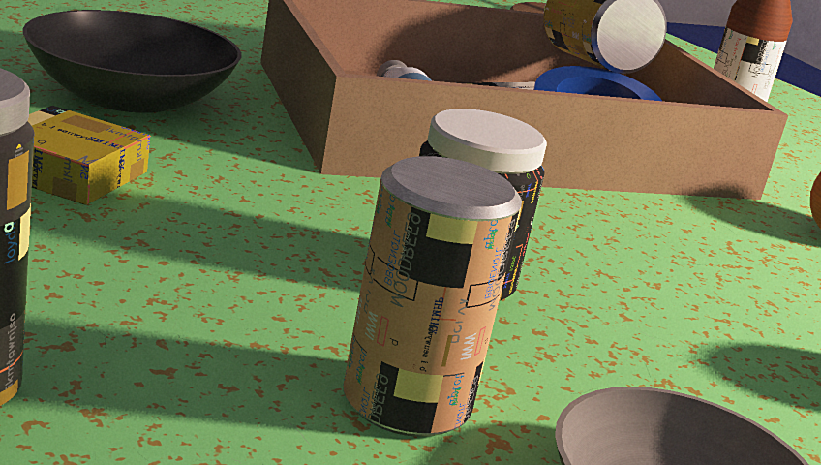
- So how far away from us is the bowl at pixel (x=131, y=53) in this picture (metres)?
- 0.959 m.
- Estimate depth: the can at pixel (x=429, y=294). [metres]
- 0.515 m.
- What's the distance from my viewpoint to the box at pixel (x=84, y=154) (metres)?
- 0.719 m.
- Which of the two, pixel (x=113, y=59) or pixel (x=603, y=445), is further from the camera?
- Pixel (x=113, y=59).
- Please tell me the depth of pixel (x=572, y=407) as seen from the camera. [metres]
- 0.546 m.
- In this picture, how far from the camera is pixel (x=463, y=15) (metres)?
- 1.083 m.
